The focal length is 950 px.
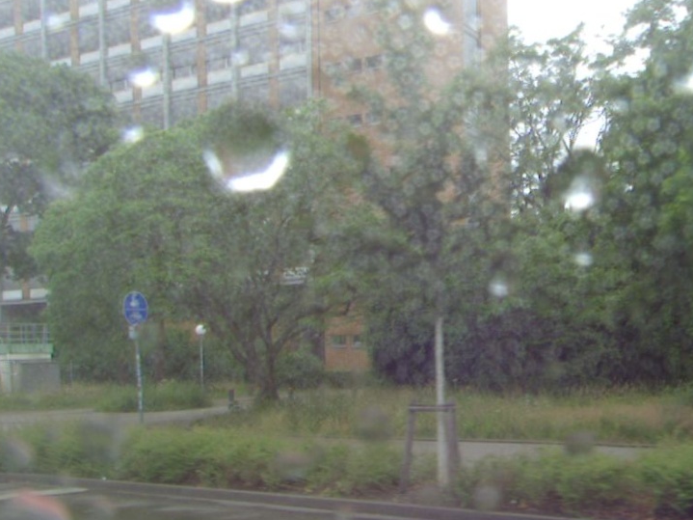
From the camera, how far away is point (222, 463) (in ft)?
44.7

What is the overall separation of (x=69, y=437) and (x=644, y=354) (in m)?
18.3

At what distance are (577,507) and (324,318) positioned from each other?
13342 millimetres

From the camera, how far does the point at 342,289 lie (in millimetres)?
24019

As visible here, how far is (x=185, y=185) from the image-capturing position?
80.6 ft

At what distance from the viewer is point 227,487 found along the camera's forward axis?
1322cm

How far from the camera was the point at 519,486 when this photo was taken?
10.4 meters

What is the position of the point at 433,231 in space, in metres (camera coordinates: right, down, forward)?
(1.11, -0.34, 11.94)

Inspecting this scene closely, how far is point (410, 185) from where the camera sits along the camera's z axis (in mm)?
12061

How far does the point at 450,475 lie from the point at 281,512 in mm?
2420

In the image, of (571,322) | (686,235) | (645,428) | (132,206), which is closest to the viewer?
(686,235)

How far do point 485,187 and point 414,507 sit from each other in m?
3.84

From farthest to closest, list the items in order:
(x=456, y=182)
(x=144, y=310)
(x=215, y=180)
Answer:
(x=215, y=180)
(x=144, y=310)
(x=456, y=182)

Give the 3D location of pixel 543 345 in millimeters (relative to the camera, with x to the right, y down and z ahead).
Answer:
(6092, 2519, 28770)

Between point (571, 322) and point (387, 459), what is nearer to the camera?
point (387, 459)

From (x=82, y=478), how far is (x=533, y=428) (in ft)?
26.8

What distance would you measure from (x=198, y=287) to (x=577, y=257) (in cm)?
1037

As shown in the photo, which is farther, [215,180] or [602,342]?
[602,342]

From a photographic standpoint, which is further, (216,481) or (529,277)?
(529,277)

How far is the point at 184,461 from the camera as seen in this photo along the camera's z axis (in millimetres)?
13895

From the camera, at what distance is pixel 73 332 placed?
24.8 meters

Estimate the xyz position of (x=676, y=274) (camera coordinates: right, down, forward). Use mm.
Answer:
(5923, 214, 16532)

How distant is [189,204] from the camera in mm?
22196
